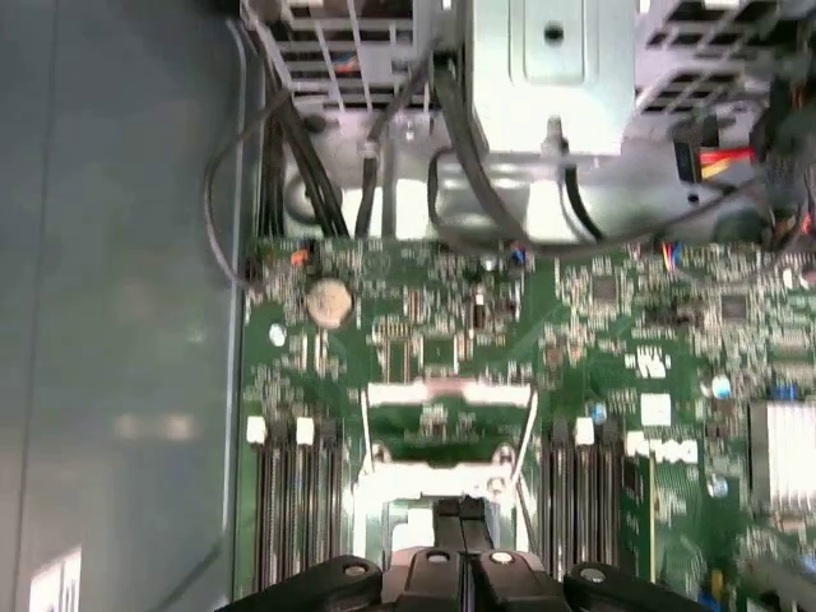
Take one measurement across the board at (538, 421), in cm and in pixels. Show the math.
Physical size ≈ 22.5 cm
Endpoints: (241, 414), (749, 427)
Apparent size = √((749 - 241)² + (427 - 414)²) = 508 px
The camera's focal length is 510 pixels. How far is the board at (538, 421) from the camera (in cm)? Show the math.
Depth = focal length × physical size / apparent size = 510 × 22.5 / 508 = 22.6 cm
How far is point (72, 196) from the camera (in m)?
0.119
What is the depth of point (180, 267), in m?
0.175
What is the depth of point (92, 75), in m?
0.127
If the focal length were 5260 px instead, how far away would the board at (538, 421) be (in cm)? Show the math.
Depth = focal length × physical size / apparent size = 5260 × 22.5 / 508 = 233.0 cm
